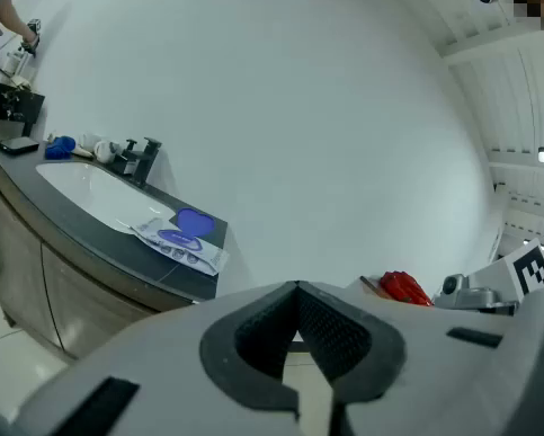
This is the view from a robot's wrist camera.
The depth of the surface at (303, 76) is 612 millimeters.
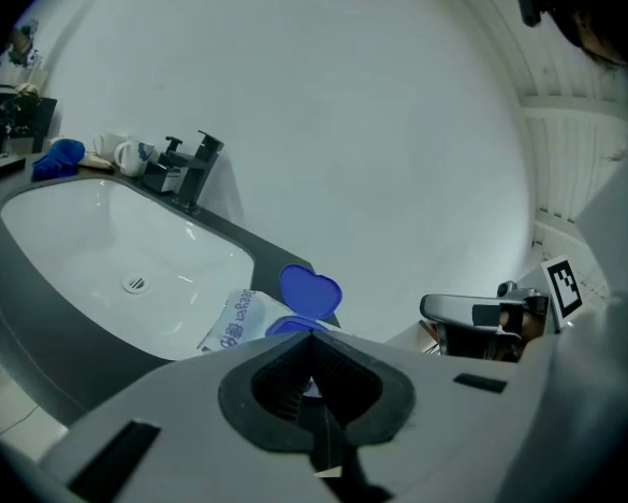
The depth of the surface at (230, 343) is 127 millimeters.
